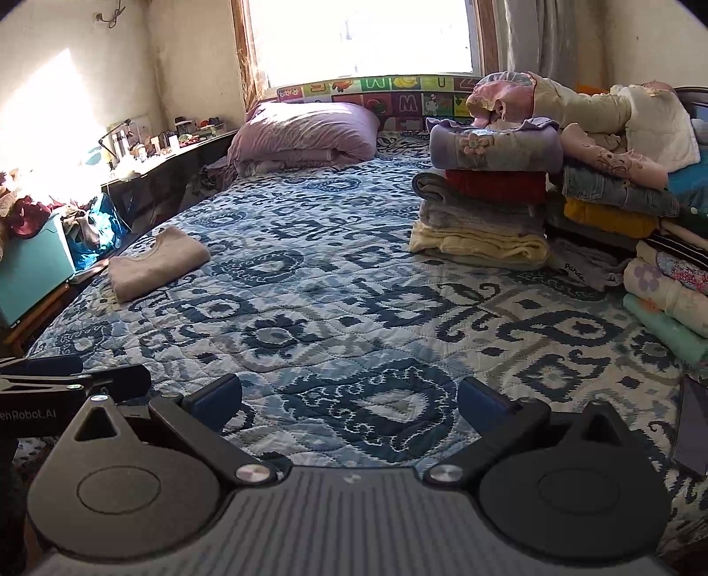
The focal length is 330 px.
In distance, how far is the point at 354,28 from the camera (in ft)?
4.760

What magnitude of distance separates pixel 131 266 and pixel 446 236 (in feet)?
2.435

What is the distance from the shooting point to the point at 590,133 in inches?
27.08

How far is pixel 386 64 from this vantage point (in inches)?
61.44

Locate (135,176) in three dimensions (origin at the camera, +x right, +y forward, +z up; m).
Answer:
(-0.972, 1.189, 0.560)

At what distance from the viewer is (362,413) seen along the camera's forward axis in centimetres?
36.5

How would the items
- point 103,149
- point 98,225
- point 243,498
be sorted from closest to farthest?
point 243,498 → point 98,225 → point 103,149

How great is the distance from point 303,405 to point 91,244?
1323 millimetres

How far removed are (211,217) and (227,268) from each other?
42.2 centimetres

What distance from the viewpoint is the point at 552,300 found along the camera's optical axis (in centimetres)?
48.5

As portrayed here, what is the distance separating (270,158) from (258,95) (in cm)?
76.4

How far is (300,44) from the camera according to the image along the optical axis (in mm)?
1551

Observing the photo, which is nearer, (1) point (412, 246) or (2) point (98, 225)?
(1) point (412, 246)

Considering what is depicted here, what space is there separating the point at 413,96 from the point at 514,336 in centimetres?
165.1

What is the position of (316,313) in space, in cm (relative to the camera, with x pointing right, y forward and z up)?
(-5.3, 52.2, -2.1)

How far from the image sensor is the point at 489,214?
546 mm

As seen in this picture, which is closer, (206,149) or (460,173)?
(460,173)

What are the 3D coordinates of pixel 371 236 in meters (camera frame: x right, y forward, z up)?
(0.049, 0.725, 0.140)

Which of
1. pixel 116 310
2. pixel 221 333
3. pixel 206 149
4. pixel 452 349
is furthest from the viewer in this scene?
pixel 206 149

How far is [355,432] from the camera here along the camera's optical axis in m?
0.346

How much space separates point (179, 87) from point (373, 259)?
87.64 inches

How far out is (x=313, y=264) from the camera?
25.51 inches

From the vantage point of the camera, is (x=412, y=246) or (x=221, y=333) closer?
(x=221, y=333)
